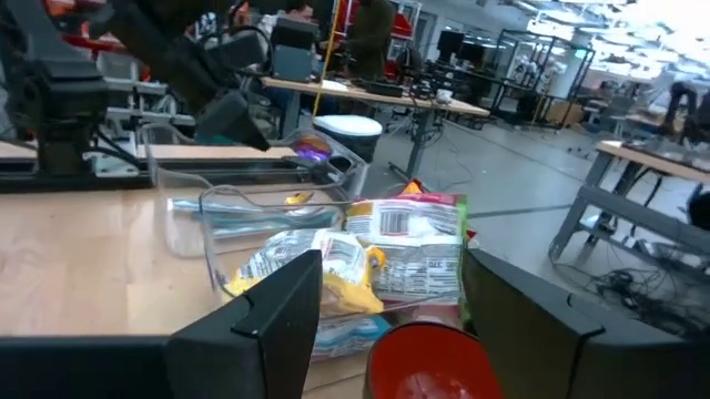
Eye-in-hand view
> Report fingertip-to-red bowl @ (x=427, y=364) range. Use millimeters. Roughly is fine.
That's about 204 mm.
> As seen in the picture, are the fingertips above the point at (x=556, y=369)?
Yes.
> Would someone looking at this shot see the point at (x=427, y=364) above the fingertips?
No.
